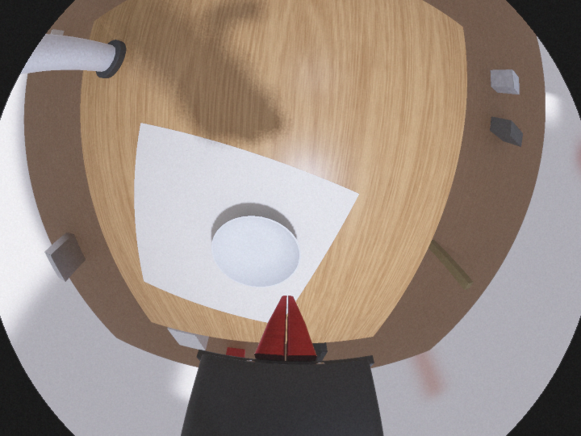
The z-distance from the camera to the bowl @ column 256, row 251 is 0.39m.
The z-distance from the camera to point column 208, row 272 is 0.42m.
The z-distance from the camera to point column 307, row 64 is 0.24m.
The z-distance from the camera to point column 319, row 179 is 0.33m.
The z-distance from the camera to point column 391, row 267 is 0.44m.
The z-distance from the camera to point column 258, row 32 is 0.20m.
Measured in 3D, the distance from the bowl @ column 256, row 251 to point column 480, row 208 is 2.52m.
